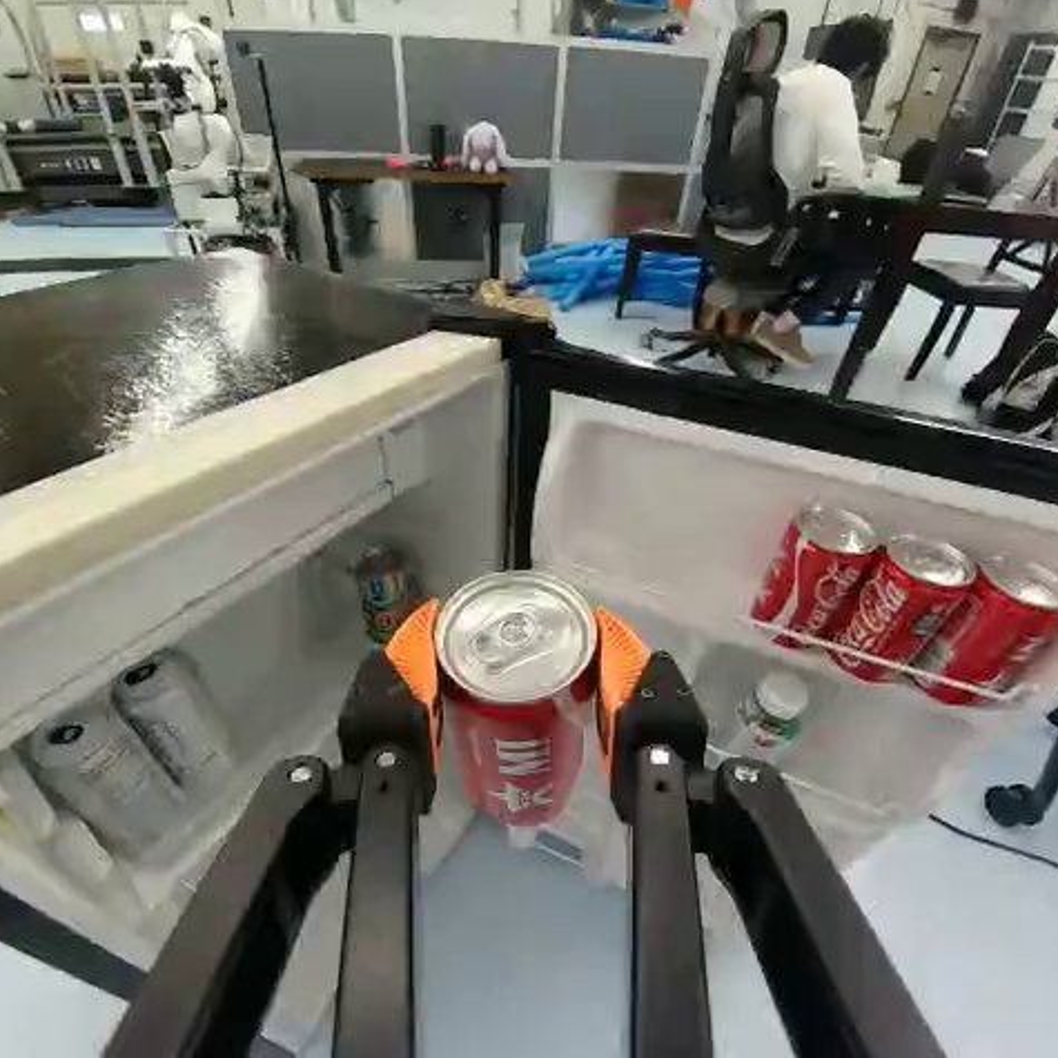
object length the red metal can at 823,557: 9.4 cm
